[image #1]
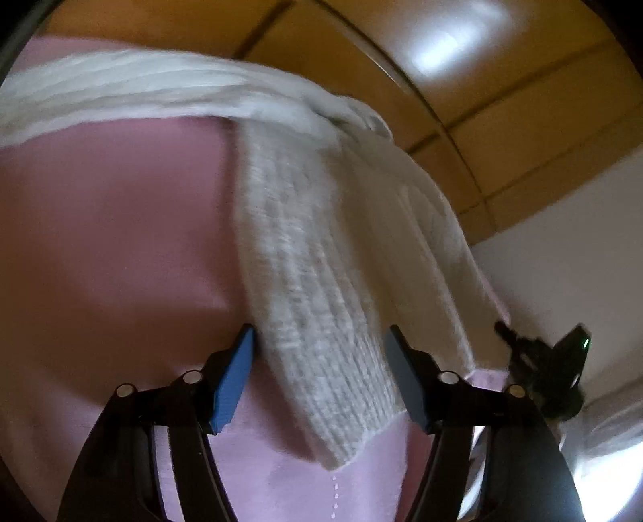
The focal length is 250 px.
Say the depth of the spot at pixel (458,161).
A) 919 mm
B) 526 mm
B)

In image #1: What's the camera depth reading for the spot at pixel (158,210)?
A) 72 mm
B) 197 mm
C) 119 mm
C)

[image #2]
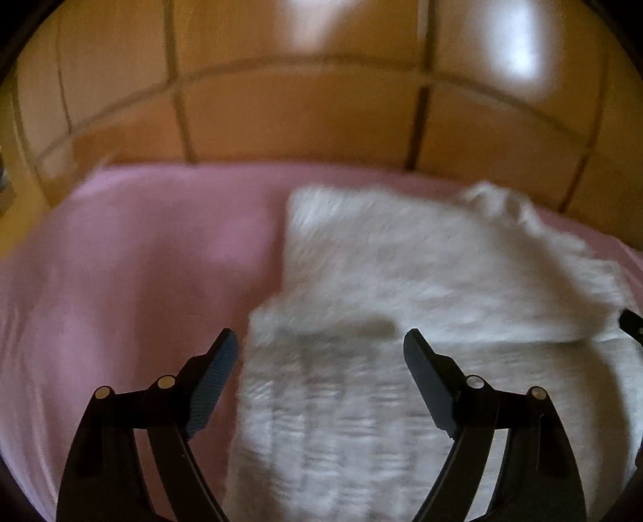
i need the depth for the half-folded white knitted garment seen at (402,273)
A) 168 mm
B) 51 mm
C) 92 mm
A)

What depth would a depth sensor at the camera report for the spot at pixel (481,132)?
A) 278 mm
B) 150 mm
A)

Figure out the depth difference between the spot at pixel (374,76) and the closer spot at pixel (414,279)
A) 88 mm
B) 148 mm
A)

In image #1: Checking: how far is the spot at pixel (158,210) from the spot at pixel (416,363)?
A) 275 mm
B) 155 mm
B)

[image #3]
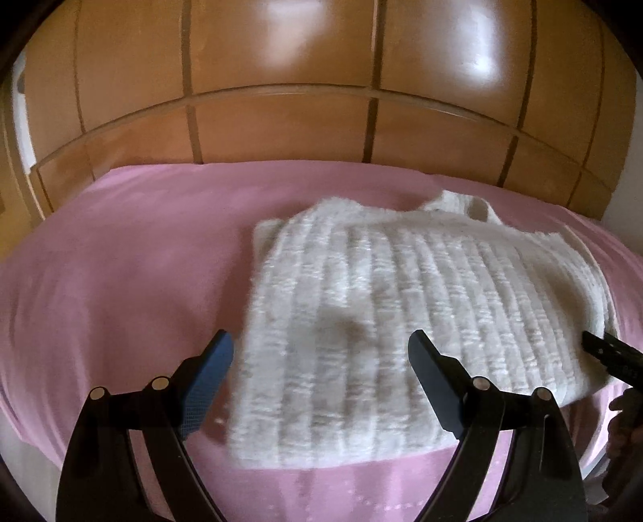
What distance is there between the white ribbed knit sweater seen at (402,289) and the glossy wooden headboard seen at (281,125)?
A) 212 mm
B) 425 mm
B)

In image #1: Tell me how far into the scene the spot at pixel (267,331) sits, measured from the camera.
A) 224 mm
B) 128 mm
B)

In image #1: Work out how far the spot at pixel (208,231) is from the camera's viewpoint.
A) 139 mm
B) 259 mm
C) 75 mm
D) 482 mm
A)

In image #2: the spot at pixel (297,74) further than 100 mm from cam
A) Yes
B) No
A)

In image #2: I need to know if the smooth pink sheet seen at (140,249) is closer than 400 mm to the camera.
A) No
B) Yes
B)

